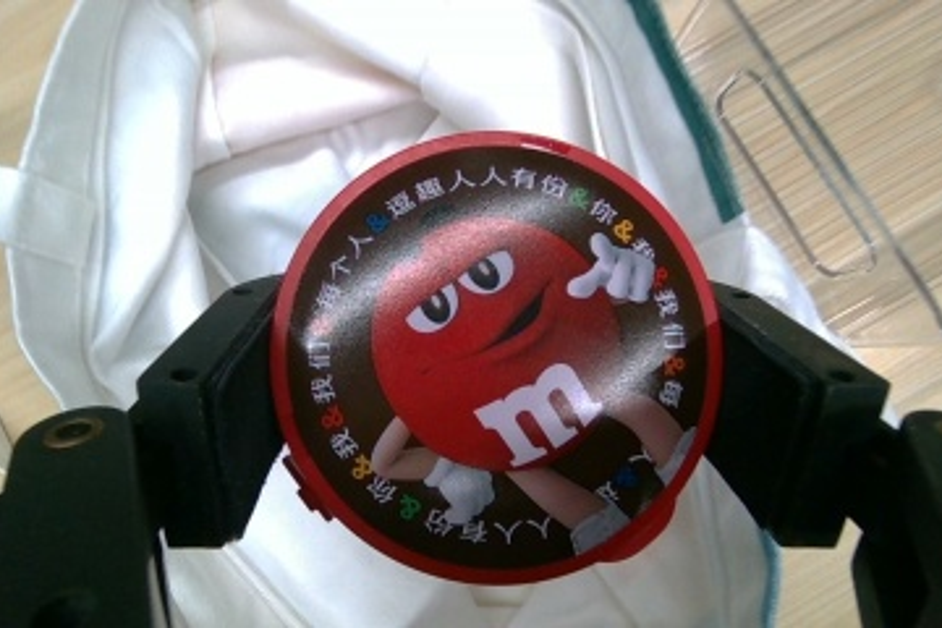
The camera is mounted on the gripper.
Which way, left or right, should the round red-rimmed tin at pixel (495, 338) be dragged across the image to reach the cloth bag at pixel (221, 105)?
left
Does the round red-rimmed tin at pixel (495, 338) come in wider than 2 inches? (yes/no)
Yes.
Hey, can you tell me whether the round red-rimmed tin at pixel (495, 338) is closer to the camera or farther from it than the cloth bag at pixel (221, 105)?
closer
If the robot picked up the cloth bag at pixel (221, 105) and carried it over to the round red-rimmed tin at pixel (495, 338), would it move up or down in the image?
down
